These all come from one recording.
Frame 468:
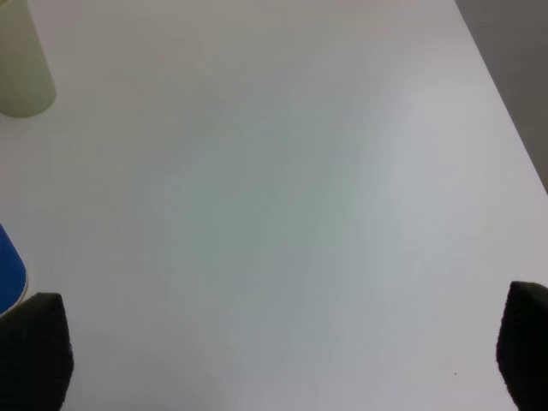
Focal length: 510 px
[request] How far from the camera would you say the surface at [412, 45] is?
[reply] 51.9 cm
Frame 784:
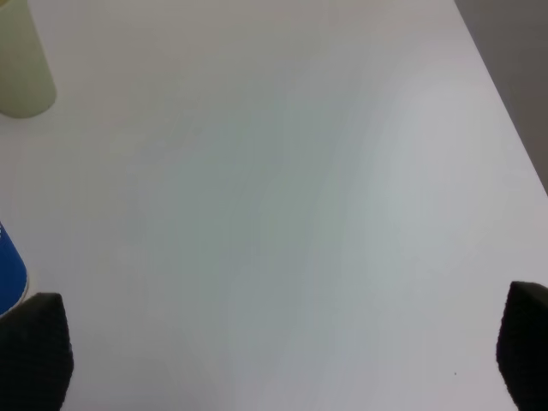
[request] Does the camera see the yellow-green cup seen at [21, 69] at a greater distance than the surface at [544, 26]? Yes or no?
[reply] No
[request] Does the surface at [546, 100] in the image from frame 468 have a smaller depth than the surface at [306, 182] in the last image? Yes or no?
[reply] No
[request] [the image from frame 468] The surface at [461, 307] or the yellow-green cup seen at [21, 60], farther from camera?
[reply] The yellow-green cup seen at [21, 60]
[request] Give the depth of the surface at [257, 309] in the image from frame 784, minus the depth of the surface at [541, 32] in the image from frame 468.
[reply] -41.4 cm
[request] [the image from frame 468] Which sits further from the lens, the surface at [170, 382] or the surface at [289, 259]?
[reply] The surface at [289, 259]
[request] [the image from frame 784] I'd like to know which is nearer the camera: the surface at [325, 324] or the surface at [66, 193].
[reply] The surface at [325, 324]
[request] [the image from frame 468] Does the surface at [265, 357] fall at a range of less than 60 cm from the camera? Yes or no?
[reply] Yes
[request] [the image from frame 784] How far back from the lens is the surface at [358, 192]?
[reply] 40.3 cm
